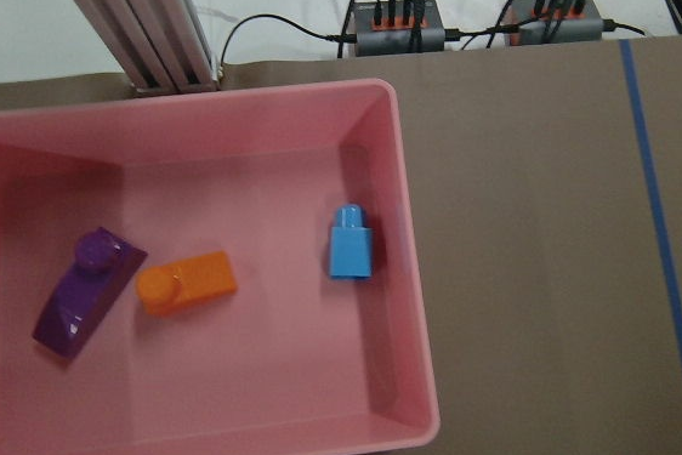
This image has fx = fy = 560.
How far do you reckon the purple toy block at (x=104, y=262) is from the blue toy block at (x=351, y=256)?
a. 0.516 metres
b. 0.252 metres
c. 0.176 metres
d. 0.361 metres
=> c.
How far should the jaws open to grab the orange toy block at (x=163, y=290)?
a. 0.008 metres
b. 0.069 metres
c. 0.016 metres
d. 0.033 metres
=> d.
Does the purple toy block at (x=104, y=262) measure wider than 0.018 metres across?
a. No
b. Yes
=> b.
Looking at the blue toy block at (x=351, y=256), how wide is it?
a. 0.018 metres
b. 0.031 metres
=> b.
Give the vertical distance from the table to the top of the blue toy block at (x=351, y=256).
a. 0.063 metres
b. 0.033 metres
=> b.
